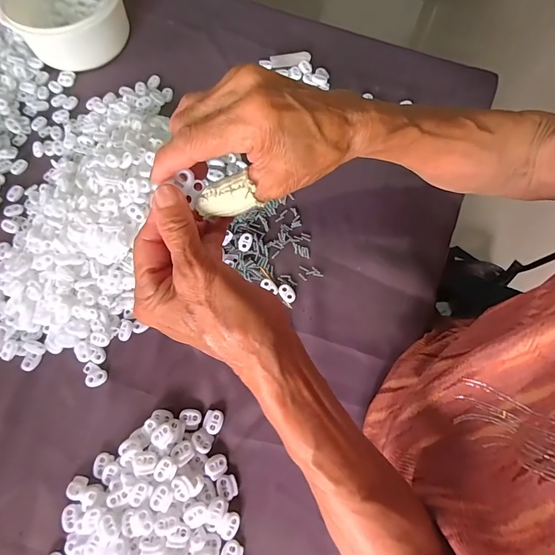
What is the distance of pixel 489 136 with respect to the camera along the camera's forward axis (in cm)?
28.6

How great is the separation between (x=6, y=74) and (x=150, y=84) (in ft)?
0.639

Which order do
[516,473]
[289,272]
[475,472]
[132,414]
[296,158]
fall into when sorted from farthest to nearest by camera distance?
[289,272] > [132,414] > [475,472] > [516,473] > [296,158]

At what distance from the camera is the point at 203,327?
0.656 feet

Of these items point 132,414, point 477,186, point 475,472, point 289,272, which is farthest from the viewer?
point 289,272

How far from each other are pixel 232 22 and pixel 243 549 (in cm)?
67.1

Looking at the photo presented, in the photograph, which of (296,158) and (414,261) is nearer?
(296,158)

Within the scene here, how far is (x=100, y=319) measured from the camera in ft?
1.318

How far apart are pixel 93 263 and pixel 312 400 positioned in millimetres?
297

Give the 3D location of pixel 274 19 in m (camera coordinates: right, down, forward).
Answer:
(-0.005, -0.394, 0.545)

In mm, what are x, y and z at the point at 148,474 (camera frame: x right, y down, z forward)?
(-123, 186, 357)

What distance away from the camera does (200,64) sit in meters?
0.548

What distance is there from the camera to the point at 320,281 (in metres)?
0.435

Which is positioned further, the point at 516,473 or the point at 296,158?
the point at 516,473

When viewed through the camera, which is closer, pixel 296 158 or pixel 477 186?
pixel 296 158

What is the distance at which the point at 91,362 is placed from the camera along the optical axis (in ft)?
1.301

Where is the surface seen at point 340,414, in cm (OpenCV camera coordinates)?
(4.0, 8.8, 24.6)

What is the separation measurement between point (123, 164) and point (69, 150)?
0.393 feet

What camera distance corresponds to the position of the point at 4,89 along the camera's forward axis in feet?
1.572

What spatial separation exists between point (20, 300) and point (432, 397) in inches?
16.16

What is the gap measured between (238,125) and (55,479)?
1.279 ft

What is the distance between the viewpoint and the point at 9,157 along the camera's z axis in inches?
18.23

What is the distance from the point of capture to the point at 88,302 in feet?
1.286
